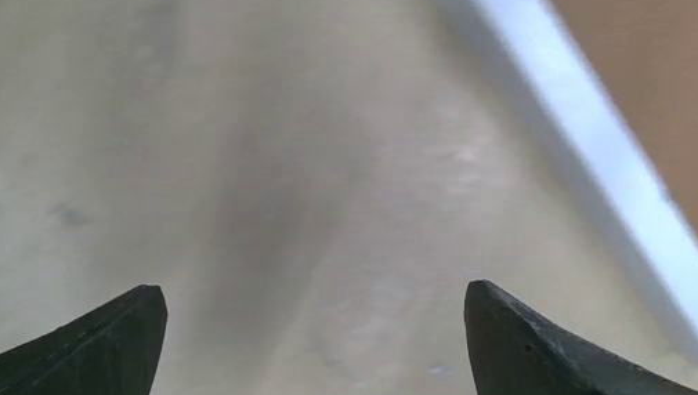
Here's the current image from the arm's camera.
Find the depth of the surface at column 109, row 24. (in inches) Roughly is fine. About 7 inches.
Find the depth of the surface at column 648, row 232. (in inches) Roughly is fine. About 8 inches.
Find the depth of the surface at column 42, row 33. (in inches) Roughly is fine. About 7 inches.
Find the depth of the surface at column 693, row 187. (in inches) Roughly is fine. About 8 inches.
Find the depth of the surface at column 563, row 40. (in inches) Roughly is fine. About 7 inches.
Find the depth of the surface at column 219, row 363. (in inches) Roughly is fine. About 8 inches.
